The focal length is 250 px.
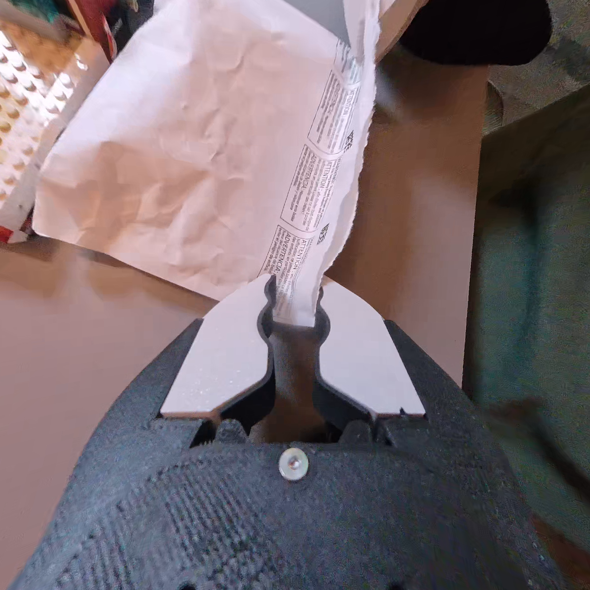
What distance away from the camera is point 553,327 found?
6.30 inches

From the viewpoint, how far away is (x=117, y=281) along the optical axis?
138mm

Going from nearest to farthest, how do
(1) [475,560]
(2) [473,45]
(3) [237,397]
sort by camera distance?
(1) [475,560] → (3) [237,397] → (2) [473,45]

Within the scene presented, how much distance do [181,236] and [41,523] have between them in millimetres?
152

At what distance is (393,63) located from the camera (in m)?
0.205

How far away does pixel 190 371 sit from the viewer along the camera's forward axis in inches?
2.88

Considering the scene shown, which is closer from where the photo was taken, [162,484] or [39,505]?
[162,484]

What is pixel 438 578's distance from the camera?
37mm

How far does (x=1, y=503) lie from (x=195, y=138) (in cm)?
20.0

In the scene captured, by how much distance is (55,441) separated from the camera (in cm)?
12.2

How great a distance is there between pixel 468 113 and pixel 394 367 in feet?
0.857

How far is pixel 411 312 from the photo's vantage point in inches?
7.02

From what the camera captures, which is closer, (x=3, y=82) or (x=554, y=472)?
(x=3, y=82)

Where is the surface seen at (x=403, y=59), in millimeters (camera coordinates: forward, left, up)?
(208, -91, 198)

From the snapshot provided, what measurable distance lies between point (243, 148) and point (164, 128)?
4.1 cm

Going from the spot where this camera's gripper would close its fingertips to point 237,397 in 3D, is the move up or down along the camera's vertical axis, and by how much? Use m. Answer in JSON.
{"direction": "down", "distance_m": 0.037}

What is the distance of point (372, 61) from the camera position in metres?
0.136

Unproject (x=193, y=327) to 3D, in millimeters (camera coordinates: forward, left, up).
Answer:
(90, 37, -12)

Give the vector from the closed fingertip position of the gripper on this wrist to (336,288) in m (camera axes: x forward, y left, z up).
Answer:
(-0.030, -0.020, -0.006)

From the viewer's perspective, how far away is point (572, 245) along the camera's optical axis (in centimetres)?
15.9

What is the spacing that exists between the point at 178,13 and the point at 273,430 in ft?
0.771

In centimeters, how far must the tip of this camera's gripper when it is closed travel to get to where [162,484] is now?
11.0

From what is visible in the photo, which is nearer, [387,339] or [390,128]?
[387,339]

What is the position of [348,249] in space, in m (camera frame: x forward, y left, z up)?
(0.174, -0.037, 0.032)

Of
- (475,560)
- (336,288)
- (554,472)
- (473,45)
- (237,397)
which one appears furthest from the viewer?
(473,45)

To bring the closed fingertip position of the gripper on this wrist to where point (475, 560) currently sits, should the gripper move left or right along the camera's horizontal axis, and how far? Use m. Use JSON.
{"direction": "right", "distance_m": 0.029}

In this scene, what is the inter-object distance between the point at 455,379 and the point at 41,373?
0.250 m
